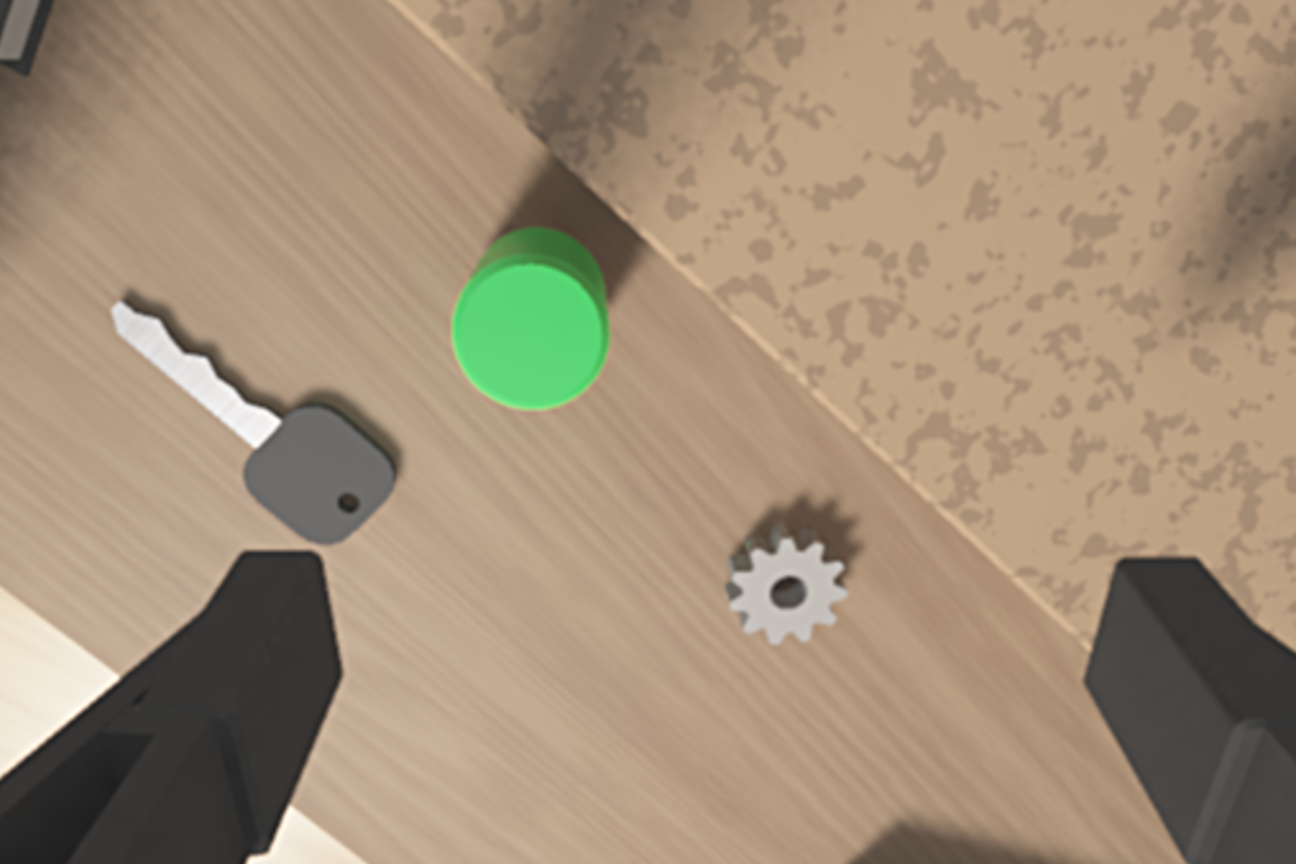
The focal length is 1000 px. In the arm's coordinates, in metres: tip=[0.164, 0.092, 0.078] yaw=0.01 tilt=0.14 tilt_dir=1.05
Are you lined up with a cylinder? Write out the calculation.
Cylinder: at (532, 320)
Going straight down, the gripper lands at: (648, 365)
Offset right in the picture ≈ -0.018 m
Offset up in the picture ≈ 0.015 m
Picture right, in the arm's axes = (cos(yaw), sin(yaw)) = (cos(0.01), sin(0.01)) = (1.000, 0.010)
Picture up, in the arm's axes = (-sin(yaw), cos(yaw)) = (-0.010, 1.000)
Move = offset right · picture right + offset up · picture up = -0.018 · (1.000, 0.010) + 0.015 · (-0.010, 1.000) = (-0.018, 0.015) m
New position = tip + move = (0.164, 0.092) + (-0.018, 0.015) = (0.146, 0.107) m
Distance to move = √((-0.018)² + 0.015²) = 0.023 m
Lined up (within 0.02 m)? 0.023 ≥ 0.02, so no
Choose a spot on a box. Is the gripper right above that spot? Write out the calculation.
Box: at (1205, 241)
Going straight down, the gripper lands at: (648, 365)
Offset right in the picture ≈ 0.057 m
Offset up in the picture ≈ 0.028 m
Picture right, in the arm's axes = (cos(yaw), sin(yaw)) = (cos(0.01), sin(0.01)) = (1.000, 0.010)
Picture up, in the arm's axes = (-sin(yaw), cos(yaw)) = (-0.010, 1.000)
Move = offset right · picture right + offset up · picture up = 0.057 · (1.000, 0.010) + 0.028 · (-0.010, 1.000) = (0.057, 0.029) m
New position = tip + move = (0.164, 0.092) + (0.057, 0.029) = (0.221, 0.121) m
Distance to move = √(0.057² + 0.029²) = 0.064 m
Lined up (within 0.02 m)? 0.064 ≥ 0.02, so no
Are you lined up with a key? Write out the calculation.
Key: at (287, 448)
Going straight down, the gripper lands at: (648, 365)
Offset right in the picture ≈ -0.062 m
Offset up in the picture ≈ -0.012 m
Picture right, in the arm's axes = (cos(yaw), sin(yaw)) = (cos(0.01), sin(0.01)) = (1.000, 0.010)
Picture up, in the arm's axes = (-sin(yaw), cos(yaw)) = (-0.010, 1.000)
Move = offset right · picture right + offset up · picture up = -0.062 · (1.000, 0.010) + (-0.012) · (-0.010, 1.000) = (-0.062, -0.013) m
New position = tip + move = (0.164, 0.092) + (-0.062, -0.013) = (0.102, 0.079) m
Distance to move = √((-0.062)² + (-0.013)²) = 0.063 m
Lined up (within 0.02 m)? 0.063 ≥ 0.02, so no
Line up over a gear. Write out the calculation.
Gear: at (793, 601)
Going straight down, the gripper lands at: (648, 365)
Offset right in the picture ≈ 0.027 m
Offset up in the picture ≈ -0.044 m
Picture right, in the arm's axes = (cos(yaw), sin(yaw)) = (cos(0.01), sin(0.01)) = (1.000, 0.010)
Picture up, in the arm's axes = (-sin(yaw), cos(yaw)) = (-0.010, 1.000)
Move = offset right · picture right + offset up · picture up = 0.027 · (1.000, 0.010) + (-0.044) · (-0.010, 1.000) = (0.027, -0.044) m
New position = tip + move = (0.164, 0.092) + (0.027, -0.044) = (0.191, 0.048) m
Distance to move = √(0.027² + (-0.044)²) = 0.052 m
Lined up already (within 0.02 m)? 0.052 ≥ 0.02, so no
